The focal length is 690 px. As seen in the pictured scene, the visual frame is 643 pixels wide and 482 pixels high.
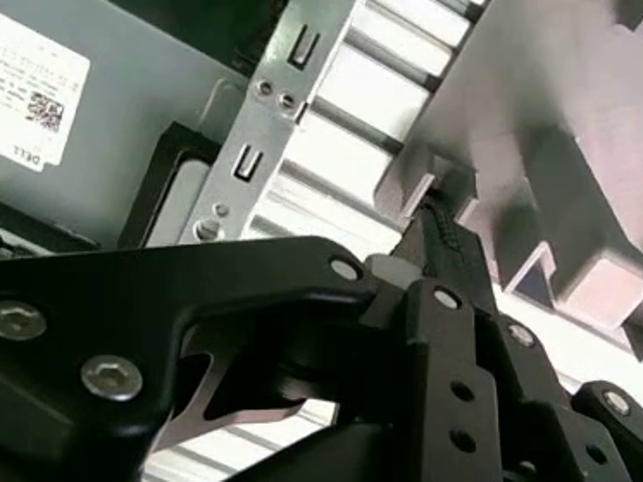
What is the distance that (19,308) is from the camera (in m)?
0.08

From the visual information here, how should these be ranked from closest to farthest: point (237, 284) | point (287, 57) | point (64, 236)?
1. point (237, 284)
2. point (287, 57)
3. point (64, 236)

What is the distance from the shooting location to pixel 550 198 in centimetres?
31.3

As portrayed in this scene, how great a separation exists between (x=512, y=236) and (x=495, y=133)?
0.191 ft

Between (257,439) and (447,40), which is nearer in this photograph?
(447,40)

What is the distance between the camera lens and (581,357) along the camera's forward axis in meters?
0.42

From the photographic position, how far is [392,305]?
4.84 inches

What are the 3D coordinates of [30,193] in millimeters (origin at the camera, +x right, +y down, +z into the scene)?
(-94, -15, 233)

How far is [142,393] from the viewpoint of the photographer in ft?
0.25

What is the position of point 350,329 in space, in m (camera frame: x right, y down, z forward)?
(0.005, 0.015, 0.112)

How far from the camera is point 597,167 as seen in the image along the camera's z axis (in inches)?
13.99

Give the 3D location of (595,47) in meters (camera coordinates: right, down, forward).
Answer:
(0.134, -0.095, 0.329)

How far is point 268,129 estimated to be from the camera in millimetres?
198

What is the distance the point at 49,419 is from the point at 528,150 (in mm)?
324

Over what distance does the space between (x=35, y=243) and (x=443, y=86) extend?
0.21 m

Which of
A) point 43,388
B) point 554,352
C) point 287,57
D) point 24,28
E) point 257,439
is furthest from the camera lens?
point 257,439

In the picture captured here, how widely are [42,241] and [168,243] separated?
43 millimetres

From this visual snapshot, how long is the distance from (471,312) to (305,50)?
94mm

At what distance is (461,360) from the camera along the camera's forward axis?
0.332 feet

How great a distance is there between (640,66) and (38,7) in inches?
10.55

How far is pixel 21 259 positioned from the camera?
0.290ft

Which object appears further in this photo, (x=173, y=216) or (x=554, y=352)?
(x=554, y=352)

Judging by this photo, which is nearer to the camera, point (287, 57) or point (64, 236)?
point (287, 57)
